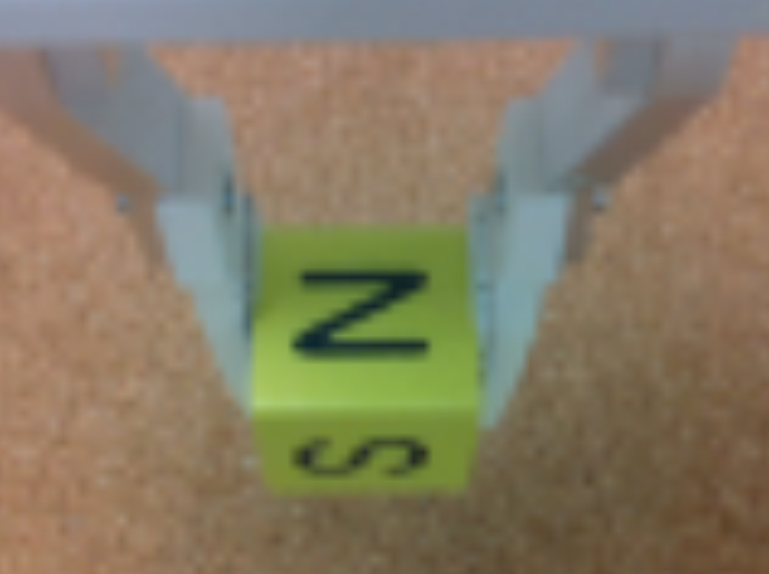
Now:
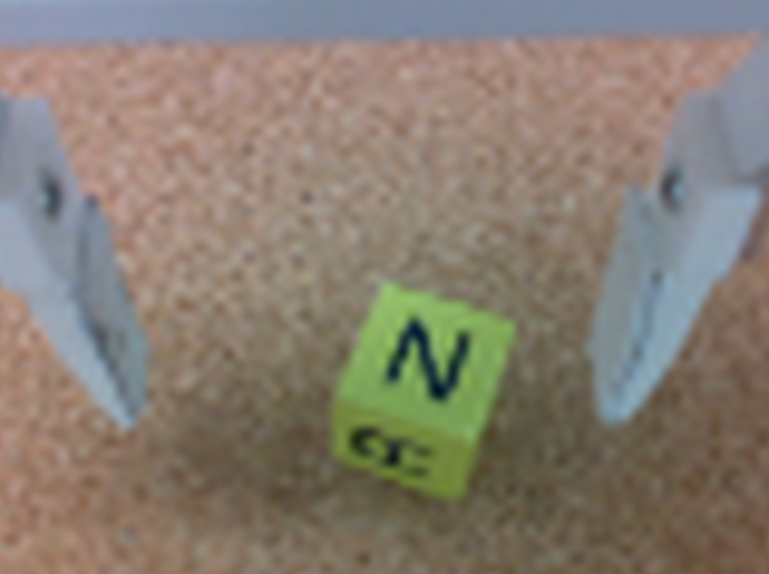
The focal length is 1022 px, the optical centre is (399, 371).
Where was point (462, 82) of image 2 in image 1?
[381, 126]
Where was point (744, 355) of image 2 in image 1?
[611, 365]
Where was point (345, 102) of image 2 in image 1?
[278, 145]
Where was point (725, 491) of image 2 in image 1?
[584, 482]
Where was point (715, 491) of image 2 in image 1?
[575, 482]
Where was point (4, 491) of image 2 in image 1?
out of view
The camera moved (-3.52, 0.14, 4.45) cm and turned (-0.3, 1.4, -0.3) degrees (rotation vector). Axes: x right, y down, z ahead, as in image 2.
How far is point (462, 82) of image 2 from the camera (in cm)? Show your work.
Same point in image 1: (381, 126)
Lens distortion: small
Without the rotation = (381, 126) rotated by (0.3, -1.4, 0.3) degrees = (357, 120)
Disparity in x = 357 - 462 = -105 px
Pixels from centre = 357 - 399 = -42 px
Depth = (focal length * move right - pixels from centre * move ahead) / disparity = (1022 * (-3.52) - (-42) * 4.45) / (-105) = (-3597.44 - (-186.9)) / (-105) = -3410.54 / (-105) = 32.5 cm
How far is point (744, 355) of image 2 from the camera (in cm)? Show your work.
Same point in image 1: (611, 365)
Lens distortion: small
Without the rotation = (611, 365) rotated by (0.3, -1.4, 0.3) degrees = (585, 361)
Disparity in x = 585 - 744 = -159 px
Pixels from centre = 585 - 399 = 186 px
Depth = (focal length * move right - pixels from centre * move ahead) / disparity = (1022 * (-3.52) - 186 * 4.45) / (-159) = (-3597.44 - 827.7) / (-159) = -4425.14 / (-159) = 27.8 cm
